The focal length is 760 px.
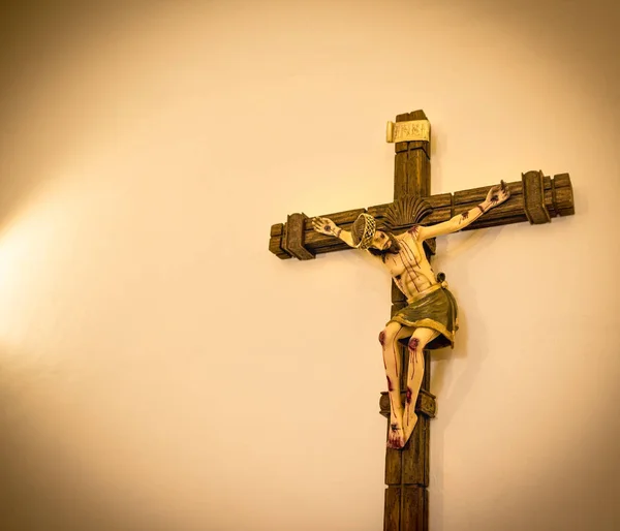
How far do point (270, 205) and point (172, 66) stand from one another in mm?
1365

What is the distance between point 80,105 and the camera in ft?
15.8

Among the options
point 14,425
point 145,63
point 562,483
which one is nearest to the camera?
point 562,483

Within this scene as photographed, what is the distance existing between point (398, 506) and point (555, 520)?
1.78 feet

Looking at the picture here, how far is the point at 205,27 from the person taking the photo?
4.60 m

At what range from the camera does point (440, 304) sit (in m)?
2.91

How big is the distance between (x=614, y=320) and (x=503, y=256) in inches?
19.5

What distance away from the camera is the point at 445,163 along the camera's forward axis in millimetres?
3430

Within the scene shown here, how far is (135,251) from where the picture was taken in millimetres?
4062

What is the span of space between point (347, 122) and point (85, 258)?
1.64m

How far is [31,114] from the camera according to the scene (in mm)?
5004

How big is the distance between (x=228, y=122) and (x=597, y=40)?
1888mm

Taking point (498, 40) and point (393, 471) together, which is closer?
point (393, 471)

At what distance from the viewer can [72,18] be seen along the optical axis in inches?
205

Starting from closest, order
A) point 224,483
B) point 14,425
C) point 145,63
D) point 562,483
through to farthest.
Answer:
point 562,483
point 224,483
point 14,425
point 145,63

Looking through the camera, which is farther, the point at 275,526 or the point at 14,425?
the point at 14,425

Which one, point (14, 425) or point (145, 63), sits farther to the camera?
point (145, 63)

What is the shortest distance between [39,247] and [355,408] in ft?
7.56

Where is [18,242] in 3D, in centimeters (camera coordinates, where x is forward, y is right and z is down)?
(455, -174, -14)

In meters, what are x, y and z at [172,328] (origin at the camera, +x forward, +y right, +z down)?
(3.75, -0.68, 0.31)

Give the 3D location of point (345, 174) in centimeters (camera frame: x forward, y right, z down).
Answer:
(364, 17, -44)

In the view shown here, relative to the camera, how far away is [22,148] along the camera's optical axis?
4895 millimetres

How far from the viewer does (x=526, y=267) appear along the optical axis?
3035 millimetres
